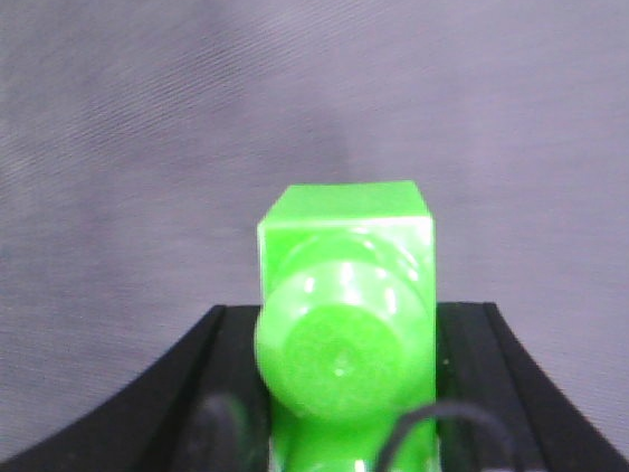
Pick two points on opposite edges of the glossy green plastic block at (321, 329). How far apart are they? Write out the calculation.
Physical size ≈ 2.9 cm
Edges: (256, 329), (434, 329)
Size in pixels = 434 - 256 = 178 px
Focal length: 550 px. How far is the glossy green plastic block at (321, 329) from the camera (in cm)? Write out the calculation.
Depth = focal length · physical size / size in pixels = 550 · 2.9 / 178 = 9.0 cm
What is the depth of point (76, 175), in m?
0.187
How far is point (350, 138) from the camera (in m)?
0.187
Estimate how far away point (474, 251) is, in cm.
18.8
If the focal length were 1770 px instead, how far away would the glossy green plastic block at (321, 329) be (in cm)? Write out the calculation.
Depth = focal length · physical size / size in pixels = 1770 · 2.9 / 178 = 28.8 cm
